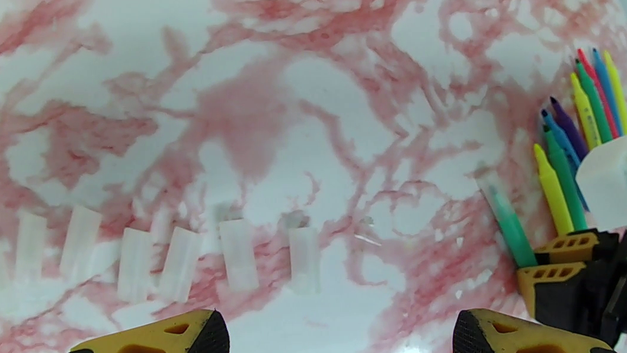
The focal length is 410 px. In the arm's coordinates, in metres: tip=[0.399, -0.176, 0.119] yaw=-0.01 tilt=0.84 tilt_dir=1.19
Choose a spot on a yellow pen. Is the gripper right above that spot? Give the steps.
Yellow pen: pixel (579, 97)
Spot straight below the gripper: (234, 283)
Gap right in the image ≈ 0.329 m
Gap up in the image ≈ 0.154 m
Image right, in the arm's axes = (cos(yaw), sin(yaw)) = (cos(-0.01), sin(-0.01)) = (1.000, -0.010)
Image up, in the arm's axes = (-sin(yaw), cos(yaw)) = (0.010, 1.000)
Move = gap right × image right + gap up × image up = 0.329 × (1.000, -0.010) + 0.154 × (0.010, 1.000) = (0.331, 0.151) m
Target = tip + move = (0.399, -0.176) + (0.331, 0.151) = (0.730, -0.025) m
Length of the move = √(0.331² + 0.151²) = 0.364 m
Lined up (within 0.02 m)? 0.364 ≥ 0.02, so no
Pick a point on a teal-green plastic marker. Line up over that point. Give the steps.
Teal-green plastic marker: pixel (555, 155)
Spot straight below the gripper: (234, 283)
Gap right in the image ≈ 0.263 m
Gap up in the image ≈ 0.087 m
Image right, in the arm's axes = (cos(yaw), sin(yaw)) = (cos(-0.01), sin(-0.01)) = (1.000, -0.010)
Image up, in the arm's axes = (-sin(yaw), cos(yaw)) = (0.010, 1.000)
Move = gap right × image right + gap up × image up = 0.263 × (1.000, -0.010) + 0.087 × (0.010, 1.000) = (0.264, 0.084) m
Target = tip + move = (0.399, -0.176) + (0.264, 0.084) = (0.663, -0.092) m
Length of the move = √(0.264² + 0.084²) = 0.277 m
Lined up before the move (within 0.02 m)? 0.277 ≥ 0.02, so no
